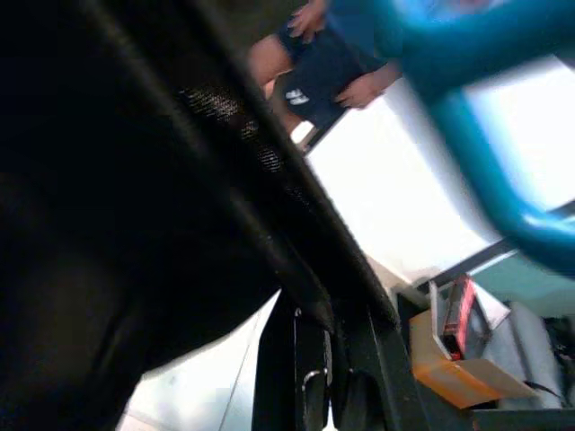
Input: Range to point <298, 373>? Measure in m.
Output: 0.070 metres.
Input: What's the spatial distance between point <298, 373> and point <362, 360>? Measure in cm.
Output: 1.3 centimetres.
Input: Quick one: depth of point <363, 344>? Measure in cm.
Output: 6.9 centimetres.
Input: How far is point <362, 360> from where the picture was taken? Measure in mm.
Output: 67 millimetres.
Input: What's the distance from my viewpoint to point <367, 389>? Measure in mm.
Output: 64 millimetres.
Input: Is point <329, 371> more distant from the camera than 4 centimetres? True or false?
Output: True.
